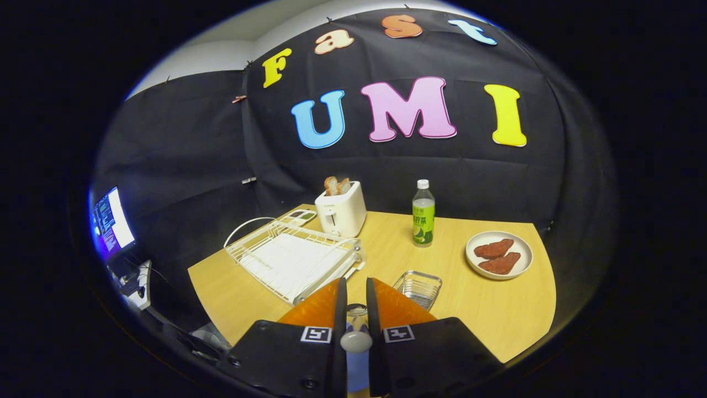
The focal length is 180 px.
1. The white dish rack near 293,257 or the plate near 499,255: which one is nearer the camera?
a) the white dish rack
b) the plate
b) the plate
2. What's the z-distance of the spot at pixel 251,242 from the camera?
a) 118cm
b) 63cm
b) 63cm
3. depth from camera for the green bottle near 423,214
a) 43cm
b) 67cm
a) 43cm
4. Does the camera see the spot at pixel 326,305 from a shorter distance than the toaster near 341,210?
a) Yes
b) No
a) Yes
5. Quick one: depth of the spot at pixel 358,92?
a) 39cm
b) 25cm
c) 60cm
c) 60cm
